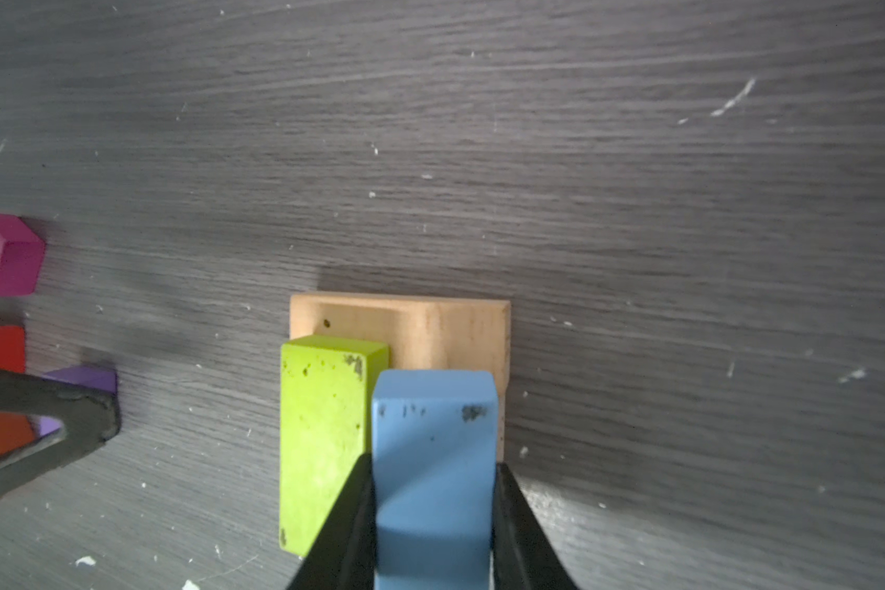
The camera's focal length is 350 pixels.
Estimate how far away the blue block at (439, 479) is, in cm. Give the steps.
Real size ~ 2.7 cm
Opposite edges: (373, 479), (493, 480)
Size in pixels = sqrt((493 - 373)**2 + (480 - 479)**2) = 120 px
Distance from the camera = focal length * real size / size in pixels = 350 * 2.7 / 120 = 7.9 cm
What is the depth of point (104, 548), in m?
0.179
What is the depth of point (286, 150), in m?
0.137
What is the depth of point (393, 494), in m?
0.078
